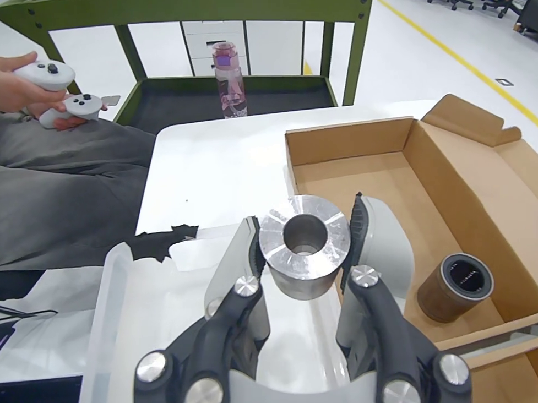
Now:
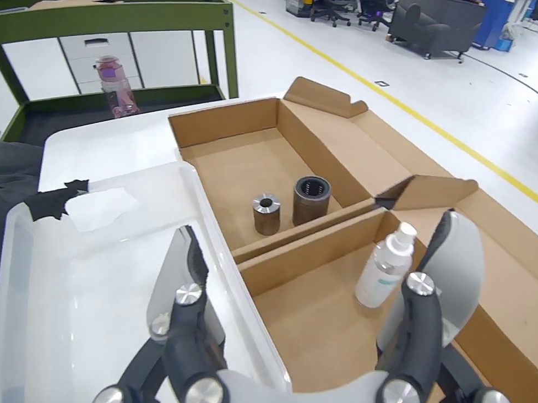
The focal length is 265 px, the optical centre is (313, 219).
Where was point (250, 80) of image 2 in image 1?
hidden
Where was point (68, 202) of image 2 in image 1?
[172, 247]
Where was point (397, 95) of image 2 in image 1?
[521, 98]
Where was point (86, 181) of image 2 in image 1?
[195, 228]
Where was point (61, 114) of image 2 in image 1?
[174, 94]
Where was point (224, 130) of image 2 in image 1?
[342, 150]
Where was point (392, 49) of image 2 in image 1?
[520, 41]
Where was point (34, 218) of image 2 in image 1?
[134, 257]
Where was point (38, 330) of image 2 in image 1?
[122, 378]
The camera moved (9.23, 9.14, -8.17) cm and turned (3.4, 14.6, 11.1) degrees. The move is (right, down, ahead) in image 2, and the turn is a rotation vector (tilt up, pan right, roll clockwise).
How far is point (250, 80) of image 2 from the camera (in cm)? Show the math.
In image 1: hidden, so can't triangulate
Depth ≈ 214.2 cm
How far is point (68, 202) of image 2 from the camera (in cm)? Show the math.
In image 1: (172, 247)
Lens distortion: too large to triangulate
Depth ≈ 29.1 cm
